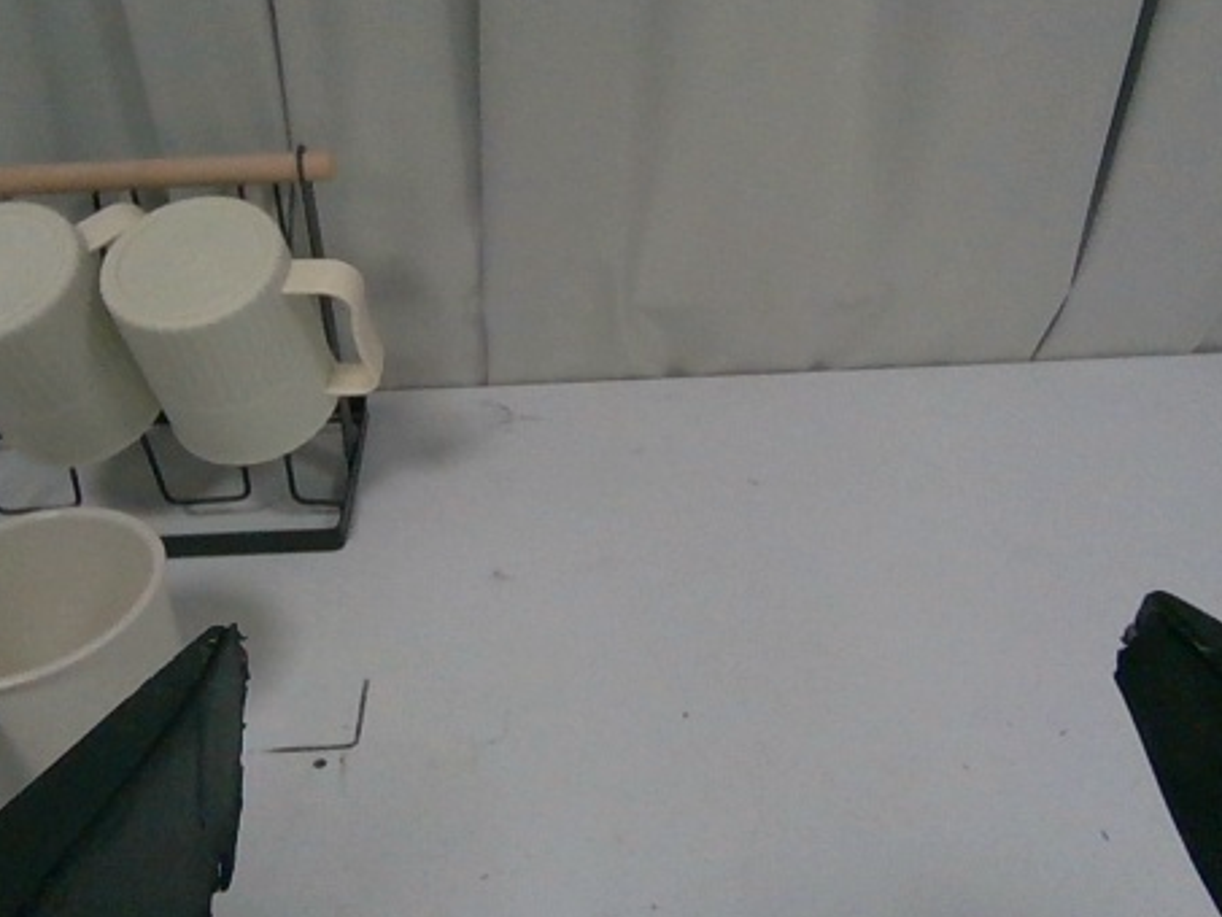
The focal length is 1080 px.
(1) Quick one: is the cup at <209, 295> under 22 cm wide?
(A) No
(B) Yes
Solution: B
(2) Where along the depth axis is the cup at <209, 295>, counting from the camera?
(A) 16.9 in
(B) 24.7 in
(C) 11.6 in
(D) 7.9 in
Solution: A
